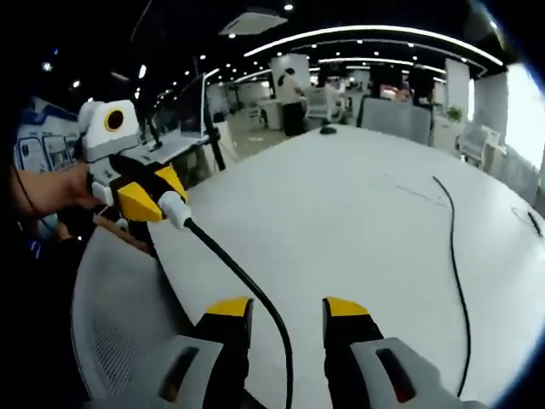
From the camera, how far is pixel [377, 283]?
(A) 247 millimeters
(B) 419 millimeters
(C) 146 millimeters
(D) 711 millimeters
A
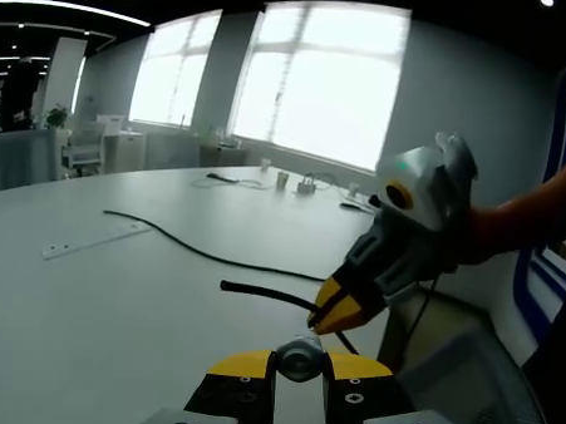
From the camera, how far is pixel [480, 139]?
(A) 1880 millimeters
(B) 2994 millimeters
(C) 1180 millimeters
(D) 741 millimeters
A
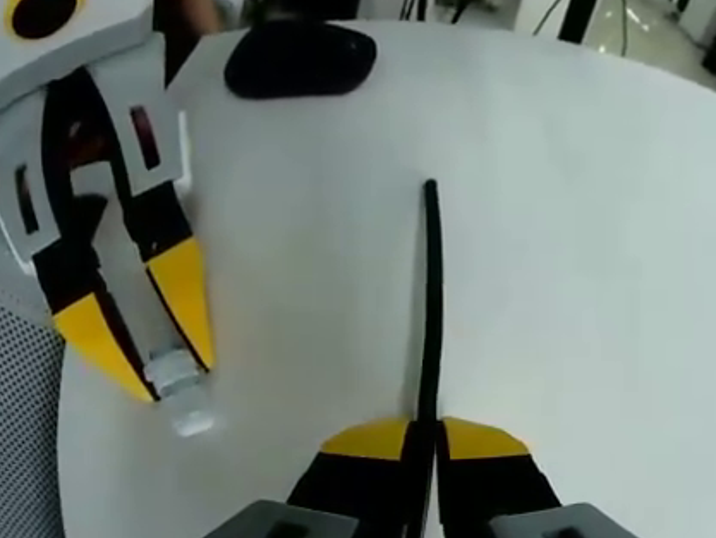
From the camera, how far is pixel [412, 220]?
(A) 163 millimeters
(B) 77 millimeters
A
